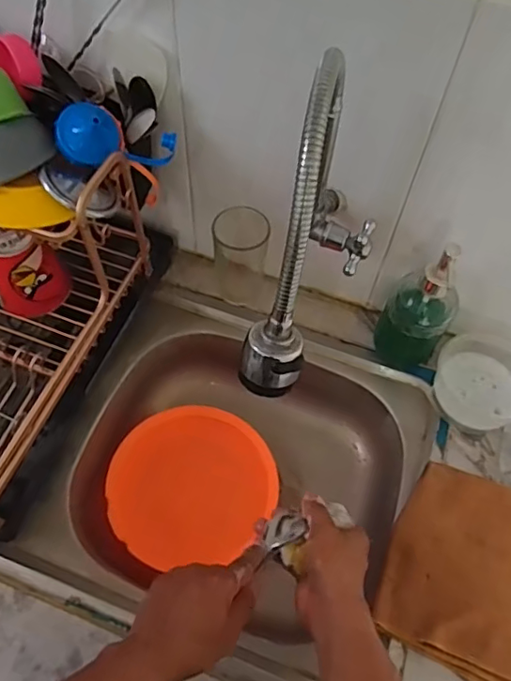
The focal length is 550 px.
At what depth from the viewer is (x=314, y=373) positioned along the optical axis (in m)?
0.75

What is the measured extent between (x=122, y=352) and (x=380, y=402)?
33.3cm

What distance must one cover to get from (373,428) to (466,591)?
0.722ft

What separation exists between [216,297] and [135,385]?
0.16 metres

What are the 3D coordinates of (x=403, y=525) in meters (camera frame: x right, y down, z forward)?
(0.159, 0.199, 0.586)

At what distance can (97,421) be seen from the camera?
25.80 inches

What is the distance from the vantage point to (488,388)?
66.2 centimetres

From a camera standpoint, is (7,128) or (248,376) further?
(7,128)

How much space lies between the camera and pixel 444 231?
1.904ft

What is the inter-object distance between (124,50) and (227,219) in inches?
8.26

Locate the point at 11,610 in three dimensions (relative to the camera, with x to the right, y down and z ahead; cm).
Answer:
(-24.1, 26.7, 54.1)

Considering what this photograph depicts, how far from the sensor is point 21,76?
1.732ft

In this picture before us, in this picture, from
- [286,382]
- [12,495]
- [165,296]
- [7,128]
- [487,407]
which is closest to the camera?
[286,382]

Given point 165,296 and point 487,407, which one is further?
point 165,296

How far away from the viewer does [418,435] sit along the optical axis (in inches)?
25.88

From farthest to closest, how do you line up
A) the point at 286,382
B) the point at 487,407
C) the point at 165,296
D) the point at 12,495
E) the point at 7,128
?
the point at 165,296 > the point at 487,407 > the point at 12,495 > the point at 7,128 > the point at 286,382

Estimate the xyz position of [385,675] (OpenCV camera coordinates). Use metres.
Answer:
(0.095, 0.246, 0.400)

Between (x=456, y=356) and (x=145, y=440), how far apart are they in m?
0.41

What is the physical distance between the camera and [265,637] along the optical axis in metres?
0.54

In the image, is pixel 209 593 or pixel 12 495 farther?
pixel 12 495

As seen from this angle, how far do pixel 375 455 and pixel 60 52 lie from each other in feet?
1.93

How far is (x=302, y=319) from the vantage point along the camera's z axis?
0.73 m

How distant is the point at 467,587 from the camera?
55.8 centimetres
